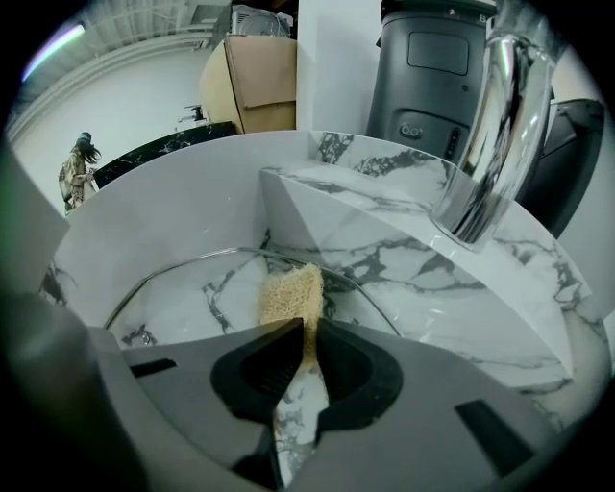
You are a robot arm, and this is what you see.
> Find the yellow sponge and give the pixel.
(291, 294)
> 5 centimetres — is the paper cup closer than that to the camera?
No paper cup visible.
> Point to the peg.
Peg not found.
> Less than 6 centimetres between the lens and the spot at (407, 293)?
Nope.
